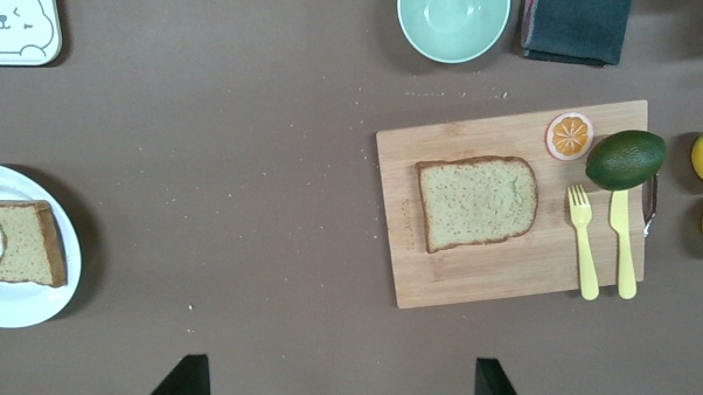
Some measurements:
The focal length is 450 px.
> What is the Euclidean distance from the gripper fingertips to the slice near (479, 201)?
The gap is 41.7 centimeters.
